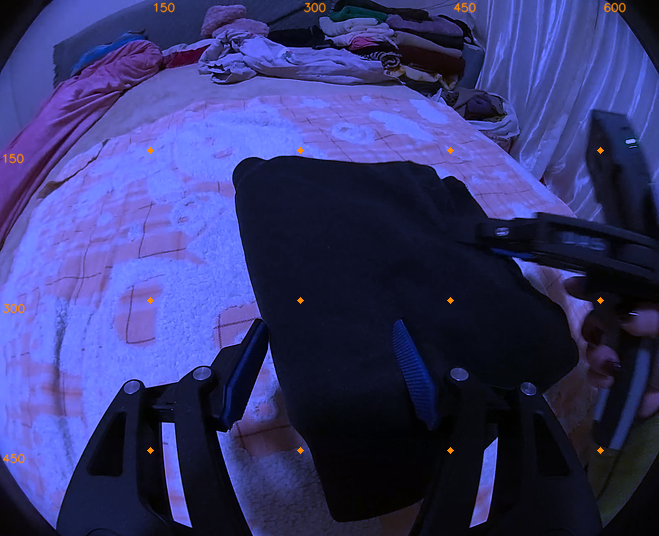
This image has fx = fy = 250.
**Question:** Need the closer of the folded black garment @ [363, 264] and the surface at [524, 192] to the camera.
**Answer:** the folded black garment @ [363, 264]

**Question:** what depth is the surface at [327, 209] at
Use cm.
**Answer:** 15.3 cm

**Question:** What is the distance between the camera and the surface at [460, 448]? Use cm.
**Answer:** 4.1 cm

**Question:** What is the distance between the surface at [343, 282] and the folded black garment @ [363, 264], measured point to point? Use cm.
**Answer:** 1.6 cm

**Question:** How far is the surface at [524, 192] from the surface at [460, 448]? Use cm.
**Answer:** 44.5 cm

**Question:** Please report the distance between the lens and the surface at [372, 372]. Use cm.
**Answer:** 10.3 cm

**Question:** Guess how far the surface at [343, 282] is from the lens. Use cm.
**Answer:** 13.2 cm

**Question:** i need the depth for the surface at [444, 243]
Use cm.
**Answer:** 15.5 cm

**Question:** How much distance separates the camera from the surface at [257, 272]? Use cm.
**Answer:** 13.6 cm

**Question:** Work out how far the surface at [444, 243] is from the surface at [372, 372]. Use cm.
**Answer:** 9.8 cm

